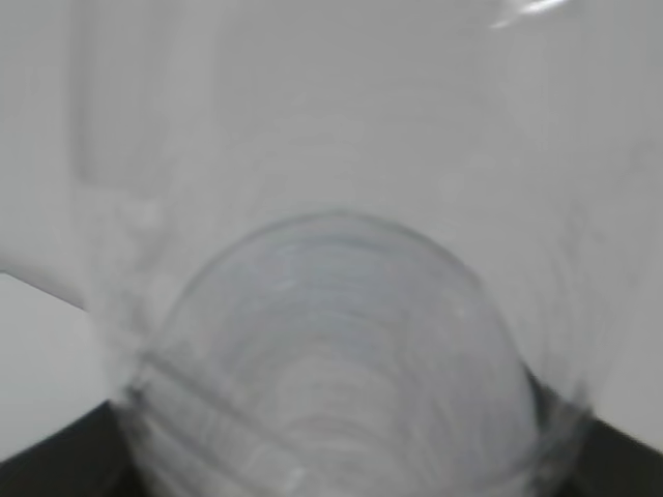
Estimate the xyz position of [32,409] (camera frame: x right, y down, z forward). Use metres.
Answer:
(-0.243, 0.146, 0.414)

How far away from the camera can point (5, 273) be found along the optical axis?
0.55 metres

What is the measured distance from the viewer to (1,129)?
48.4 cm

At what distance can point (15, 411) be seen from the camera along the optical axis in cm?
40.9

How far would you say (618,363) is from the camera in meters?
0.35

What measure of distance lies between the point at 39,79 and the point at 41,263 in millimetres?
196

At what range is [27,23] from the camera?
16.84 inches

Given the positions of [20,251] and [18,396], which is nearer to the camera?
[18,396]

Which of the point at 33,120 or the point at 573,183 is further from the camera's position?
the point at 33,120

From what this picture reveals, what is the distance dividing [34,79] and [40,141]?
0.188 feet

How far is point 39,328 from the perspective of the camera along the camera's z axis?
0.50 metres

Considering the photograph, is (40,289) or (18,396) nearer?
(18,396)

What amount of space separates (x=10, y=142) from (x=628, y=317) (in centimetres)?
54.4

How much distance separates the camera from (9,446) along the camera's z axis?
0.38 m

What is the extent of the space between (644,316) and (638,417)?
74 millimetres

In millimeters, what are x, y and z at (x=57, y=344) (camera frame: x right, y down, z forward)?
(-261, 109, 485)

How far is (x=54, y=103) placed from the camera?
0.44 meters
